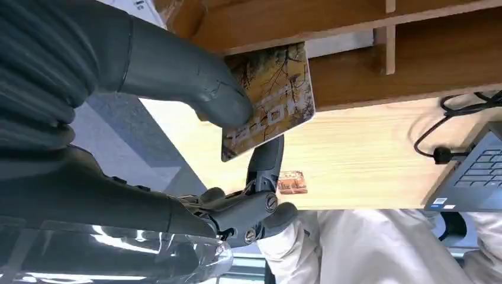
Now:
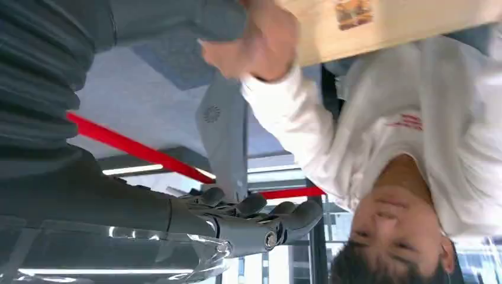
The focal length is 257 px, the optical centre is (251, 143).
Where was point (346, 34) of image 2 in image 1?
[286, 197]
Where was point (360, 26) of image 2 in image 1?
[297, 194]
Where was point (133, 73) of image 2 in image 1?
[105, 143]
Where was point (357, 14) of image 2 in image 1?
[295, 187]
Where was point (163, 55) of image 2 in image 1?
[138, 135]
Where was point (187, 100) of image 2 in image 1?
[154, 177]
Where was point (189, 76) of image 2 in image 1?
[160, 156]
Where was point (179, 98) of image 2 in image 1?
[146, 173]
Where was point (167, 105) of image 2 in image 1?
[133, 177]
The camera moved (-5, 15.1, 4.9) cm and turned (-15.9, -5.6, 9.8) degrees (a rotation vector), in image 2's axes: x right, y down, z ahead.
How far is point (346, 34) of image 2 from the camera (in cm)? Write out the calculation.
Match in image 1: (286, 197)
Lens distortion: small
Corrected for the turn = (286, 197) rotated by (15.9, 5.6, -9.8) degrees = (314, 117)
Disparity in y = 117 − 34 = 83 px
Pixels from centre = 117 − 143 = -26 px
Depth = (focal length × move down − pixels from centre × move ahead) / disparity = (257 × 15.1 − (-26) × 4.9) / 83 = (3880.7 − (-127.4)) / 83 = 4008.1 / 83 = 48.3 cm
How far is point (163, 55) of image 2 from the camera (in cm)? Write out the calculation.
Match in image 1: (138, 135)
Lens distortion: small
Corrected for the turn = (138, 135) rotated by (15.9, 5.6, -9.8) degrees = (157, 81)
Disparity in y = 81 − 55 = 26 px
Pixels from centre = 81 − 143 = -62 px
Depth = (focal length × move down − pixels from centre × move ahead) / disparity = (257 × 15.1 − (-62) × 4.9) / 26 = (3880.7 − (-303.8)) / 26 = 4184.5 / 26 = 160.9 cm
